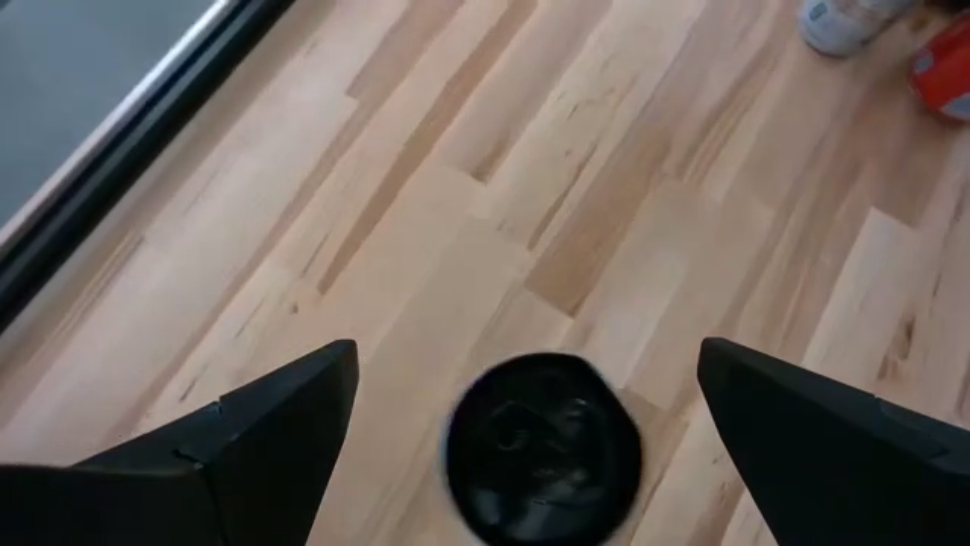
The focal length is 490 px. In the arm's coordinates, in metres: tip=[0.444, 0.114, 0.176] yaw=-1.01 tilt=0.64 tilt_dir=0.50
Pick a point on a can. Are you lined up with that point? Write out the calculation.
Can: at (843, 23)
Spot straight below the gripper: (522, 374)
Offset right in the image ≈ 0.236 m
Offset up in the image ≈ 0.244 m
Image right, in the arm's axes = (cos(yaw), sin(yaw)) = (cos(-1.01), sin(-1.01)) = (0.532, -0.847)
Image up, in the arm's axes = (-sin(yaw), cos(yaw)) = (0.847, 0.532)
Move = offset right × image right + offset up × image up = 0.236 × (0.532, -0.847) + 0.244 × (0.847, 0.532) = (0.332, -0.070) m
New position = tip + move = (0.444, 0.114) + (0.332, -0.070) = (0.776, 0.044) m
Length of the move = √(0.332² + (-0.070)²) = 0.339 m
Lined up (within 0.02 m)? 0.339 ≥ 0.02, so no
